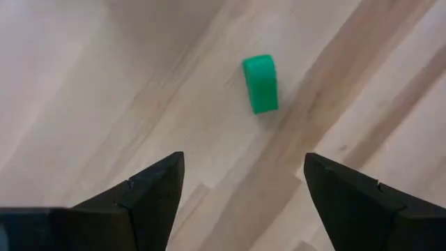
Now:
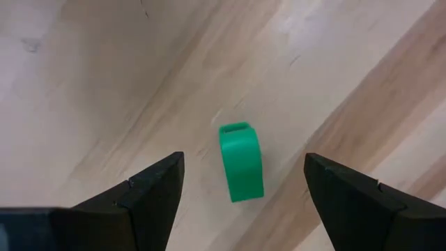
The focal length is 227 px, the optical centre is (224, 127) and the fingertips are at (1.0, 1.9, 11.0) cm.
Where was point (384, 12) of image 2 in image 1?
out of view
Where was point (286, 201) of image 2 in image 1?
[294, 121]
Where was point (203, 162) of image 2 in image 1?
[230, 88]
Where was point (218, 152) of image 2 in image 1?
[242, 78]
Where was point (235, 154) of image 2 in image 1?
[257, 68]
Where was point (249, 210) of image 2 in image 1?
[265, 130]
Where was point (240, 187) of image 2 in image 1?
[260, 101]
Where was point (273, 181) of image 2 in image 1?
[285, 100]
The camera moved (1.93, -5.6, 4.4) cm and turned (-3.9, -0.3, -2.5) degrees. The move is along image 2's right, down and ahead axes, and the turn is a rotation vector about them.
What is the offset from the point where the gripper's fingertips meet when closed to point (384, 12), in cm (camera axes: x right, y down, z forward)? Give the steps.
In image 1: out of view, so can't triangulate
Estimated depth ≈ 11.2 cm
Right of the camera ≈ 8.0 cm
Down from the camera ≈ -5.8 cm
From the fingertips = (right, down, depth) - fingertips = (8.0, -5.8, 11.2) - (1.0, 1.9, 11.0) = (7.0, -7.7, 0.2) cm
Would the fingertips close on that exact spot? no
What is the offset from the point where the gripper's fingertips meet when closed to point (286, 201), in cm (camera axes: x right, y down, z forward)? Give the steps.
In image 1: (294, 121)
Lens distortion: small
Corrected for the turn = (294, 121) rotated by (3.9, 0.3, 2.5) degrees = (296, 109)
Shift in y = 109 - 201 = -92 px
Pixels from centre = 109 - 127 = -18 px
Depth = (focal length * move down - pixels from centre * move ahead) / shift = (227 * (-5.6) - (-18) * 4.4) / (-92) = (-1271.2 - (-79.2)) / (-92) = -1192 / (-92) = 13.0 cm
Right of the camera = (x - centre x) * depth / focal length = (286 - 224) * 13.0 / 227 = 3.6 cm
Down from the camera = (y - centre y) * depth / focal length = (201 - 127) * 13.0 / 227 = 4.2 cm
From the fingertips = (right, down, depth) - fingertips = (3.6, 4.2, 13.0) - (1.0, 1.9, 11.0) = (2.6, 2.3, 2.0) cm
Would the fingertips close on that exact spot? no
